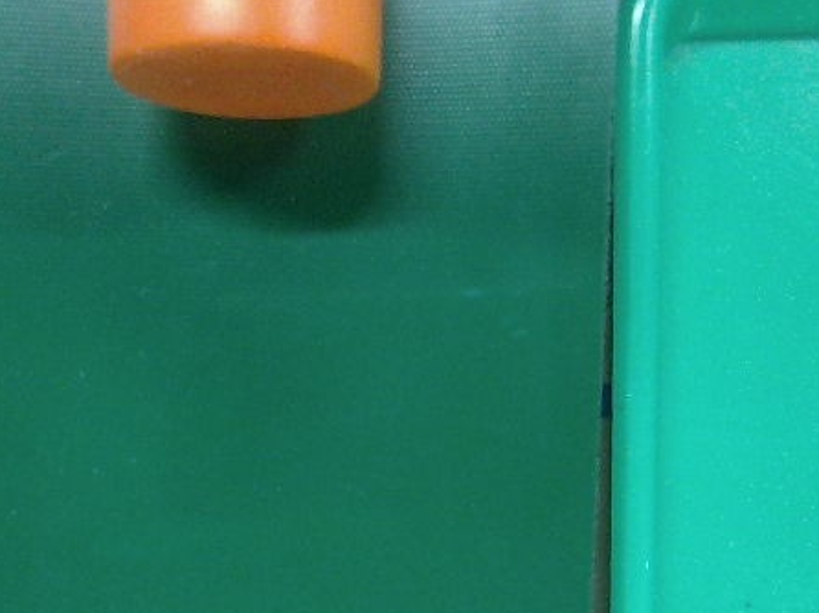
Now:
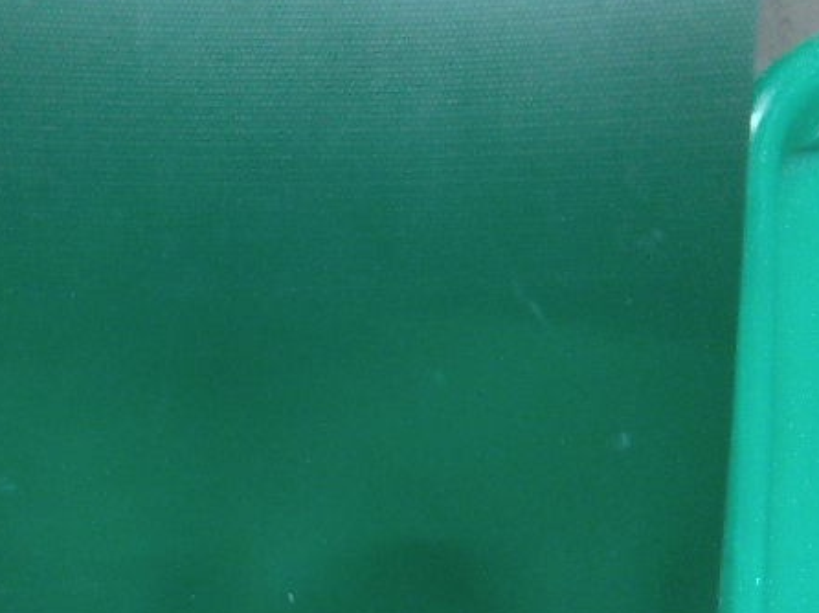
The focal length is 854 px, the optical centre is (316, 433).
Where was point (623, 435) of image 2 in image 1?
[501, 254]
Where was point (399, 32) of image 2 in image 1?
out of view
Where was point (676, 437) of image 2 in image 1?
[547, 255]
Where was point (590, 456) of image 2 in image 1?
[473, 272]
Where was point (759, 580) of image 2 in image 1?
[643, 436]
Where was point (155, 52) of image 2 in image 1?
out of view
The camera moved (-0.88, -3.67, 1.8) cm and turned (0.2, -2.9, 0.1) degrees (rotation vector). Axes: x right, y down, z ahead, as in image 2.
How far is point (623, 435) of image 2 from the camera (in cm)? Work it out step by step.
Same point in image 1: (501, 254)
Lens distortion: small
Without the rotation = (501, 254) rotated by (-0.2, 2.9, -0.1) degrees = (546, 255)
Parallax in y = 255 − 435 = -180 px
Pixels from centre = 255 − 433 = -178 px
Depth = (focal length × move down − pixels from centre × move ahead) / parallax = (854 × (-3.67) − (-178) × 1.8) / (-180) = (-3134.18 − (-320.4)) / (-180) = -2813.78 / (-180) = 15.6 cm
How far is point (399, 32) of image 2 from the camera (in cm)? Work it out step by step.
Same point in image 1: out of view, so can't triangulate
Estimated depth ≈ 14.9 cm
